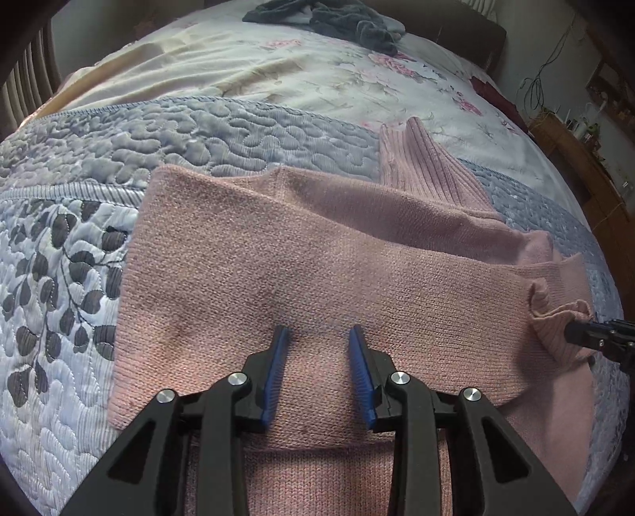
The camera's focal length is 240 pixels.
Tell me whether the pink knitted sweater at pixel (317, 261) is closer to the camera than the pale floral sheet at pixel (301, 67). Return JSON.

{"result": true}

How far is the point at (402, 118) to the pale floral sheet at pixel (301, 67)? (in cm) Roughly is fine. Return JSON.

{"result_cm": 20}

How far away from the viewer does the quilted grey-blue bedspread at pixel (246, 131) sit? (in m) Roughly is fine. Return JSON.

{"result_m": 0.20}

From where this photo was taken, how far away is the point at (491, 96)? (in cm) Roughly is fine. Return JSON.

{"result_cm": 67}

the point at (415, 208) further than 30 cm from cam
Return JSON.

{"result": false}

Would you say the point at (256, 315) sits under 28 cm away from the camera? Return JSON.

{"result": true}

